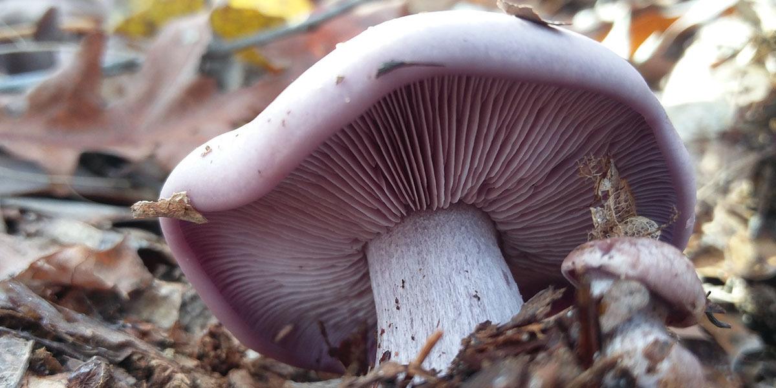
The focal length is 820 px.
Measured from the camera, the dried leaf fragment on cap located at (615,203) is 0.134 meters away.
From one end to the other, the dried leaf fragment on cap located at (615,203) is roughly 0.018 meters.
The breadth of the dried leaf fragment on cap located at (615,203) is about 0.010 meters.
